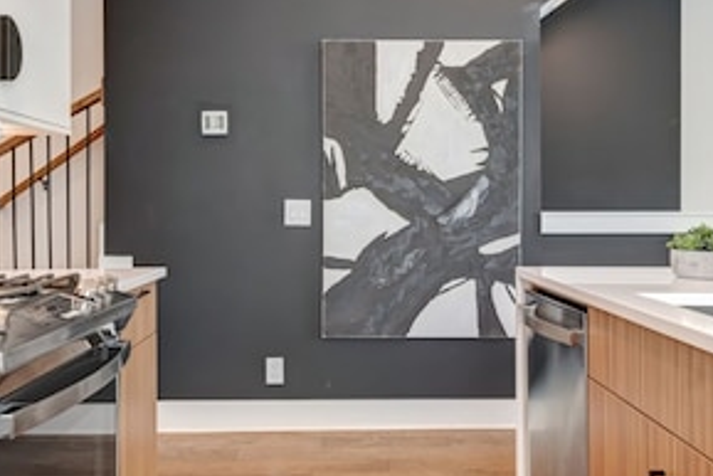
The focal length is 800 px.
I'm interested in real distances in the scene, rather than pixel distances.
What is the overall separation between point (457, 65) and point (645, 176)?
142cm

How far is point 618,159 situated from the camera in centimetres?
457

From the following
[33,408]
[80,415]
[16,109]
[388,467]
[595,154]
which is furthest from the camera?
[595,154]

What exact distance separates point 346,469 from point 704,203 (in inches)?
106

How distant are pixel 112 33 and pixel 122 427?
237 cm

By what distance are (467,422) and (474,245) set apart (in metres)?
0.90

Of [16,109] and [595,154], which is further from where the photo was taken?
[595,154]

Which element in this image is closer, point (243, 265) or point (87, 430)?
point (87, 430)

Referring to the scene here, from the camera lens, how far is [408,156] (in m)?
3.91

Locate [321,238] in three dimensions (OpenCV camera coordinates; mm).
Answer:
(-171, -3, 3946)

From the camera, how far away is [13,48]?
207 cm

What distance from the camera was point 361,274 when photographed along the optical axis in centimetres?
392

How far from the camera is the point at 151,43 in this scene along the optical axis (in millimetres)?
3930

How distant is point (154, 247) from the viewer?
13.0 ft

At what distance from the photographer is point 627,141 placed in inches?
180

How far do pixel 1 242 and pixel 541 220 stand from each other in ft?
10.1

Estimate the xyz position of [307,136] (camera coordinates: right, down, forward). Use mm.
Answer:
(-245, -503, 3951)

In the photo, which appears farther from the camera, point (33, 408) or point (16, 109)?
point (16, 109)

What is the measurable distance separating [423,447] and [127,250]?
1704mm

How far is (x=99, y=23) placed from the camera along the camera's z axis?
464cm

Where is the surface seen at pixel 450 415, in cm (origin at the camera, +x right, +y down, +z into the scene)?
(47, 88, 405)

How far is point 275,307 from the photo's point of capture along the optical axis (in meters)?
3.97

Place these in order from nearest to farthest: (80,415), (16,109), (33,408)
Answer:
1. (33,408)
2. (80,415)
3. (16,109)
